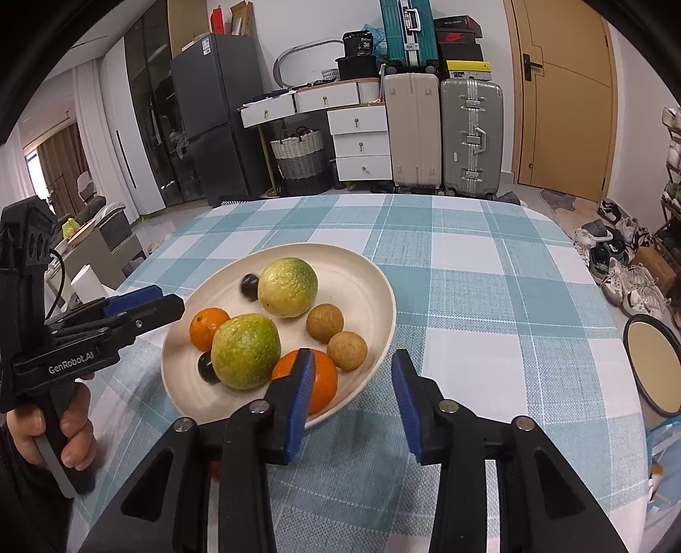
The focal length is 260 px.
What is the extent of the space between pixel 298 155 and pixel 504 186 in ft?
5.16

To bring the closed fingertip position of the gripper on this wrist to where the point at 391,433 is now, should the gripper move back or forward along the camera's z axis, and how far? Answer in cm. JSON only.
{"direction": "forward", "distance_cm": 2.2}

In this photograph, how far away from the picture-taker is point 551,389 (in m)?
0.15

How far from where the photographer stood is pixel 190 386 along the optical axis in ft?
0.59

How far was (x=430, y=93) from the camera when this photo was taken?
1.09m

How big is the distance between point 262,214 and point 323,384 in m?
0.39

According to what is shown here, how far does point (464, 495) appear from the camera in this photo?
4.2cm

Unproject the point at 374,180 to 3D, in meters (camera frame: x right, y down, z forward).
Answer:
(0.144, -0.775, 1.645)

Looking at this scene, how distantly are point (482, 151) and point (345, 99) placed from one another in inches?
34.26

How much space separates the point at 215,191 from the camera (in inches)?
75.24

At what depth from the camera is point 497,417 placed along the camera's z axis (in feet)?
0.47

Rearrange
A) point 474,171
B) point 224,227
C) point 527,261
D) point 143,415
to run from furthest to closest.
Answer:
point 474,171 → point 224,227 → point 527,261 → point 143,415

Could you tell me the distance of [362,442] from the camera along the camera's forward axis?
14.9 centimetres

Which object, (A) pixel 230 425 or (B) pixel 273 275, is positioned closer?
(A) pixel 230 425

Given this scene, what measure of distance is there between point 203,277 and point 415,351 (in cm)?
28.7

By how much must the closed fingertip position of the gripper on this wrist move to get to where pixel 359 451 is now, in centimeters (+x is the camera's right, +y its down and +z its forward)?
(0.3, 6.4, 1.6)

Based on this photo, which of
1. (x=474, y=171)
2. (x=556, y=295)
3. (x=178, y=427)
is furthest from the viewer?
(x=474, y=171)

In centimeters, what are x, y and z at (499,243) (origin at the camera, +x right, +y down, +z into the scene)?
(18.5, -6.5, 28.8)

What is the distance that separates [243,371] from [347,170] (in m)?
1.69

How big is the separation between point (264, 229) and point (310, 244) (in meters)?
0.15

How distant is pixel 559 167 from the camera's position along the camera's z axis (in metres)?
1.48

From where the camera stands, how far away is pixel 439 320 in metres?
0.21

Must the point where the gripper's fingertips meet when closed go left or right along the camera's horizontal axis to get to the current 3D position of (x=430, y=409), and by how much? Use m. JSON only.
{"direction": "right", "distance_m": 0.024}

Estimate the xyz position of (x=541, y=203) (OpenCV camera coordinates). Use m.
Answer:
(1.351, -0.654, 1.430)

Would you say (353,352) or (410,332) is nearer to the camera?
(353,352)

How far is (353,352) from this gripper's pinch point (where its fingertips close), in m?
0.04
